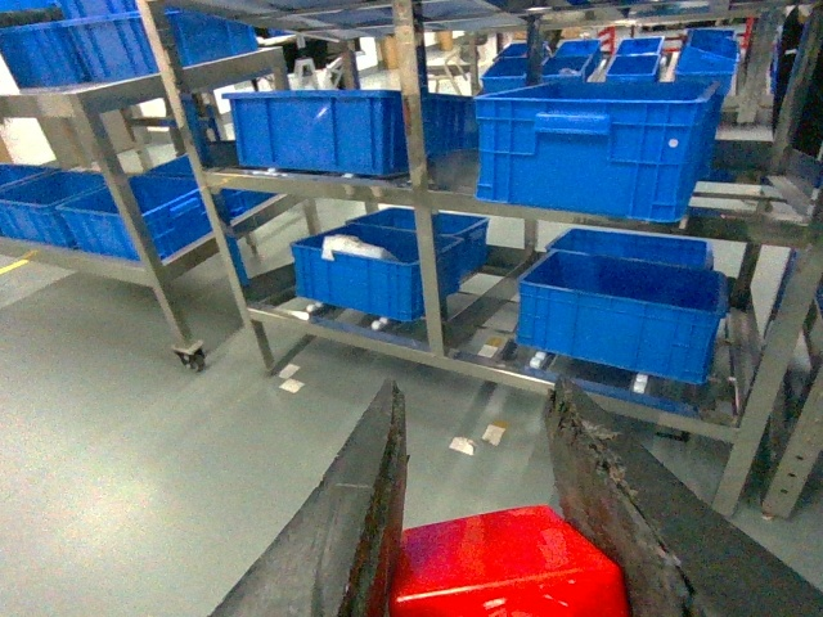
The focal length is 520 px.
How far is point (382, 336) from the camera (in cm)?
136.6
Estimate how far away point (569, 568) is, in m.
0.071
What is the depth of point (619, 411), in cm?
109.3
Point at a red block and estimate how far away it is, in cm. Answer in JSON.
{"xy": [508, 566], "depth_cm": 7.2}
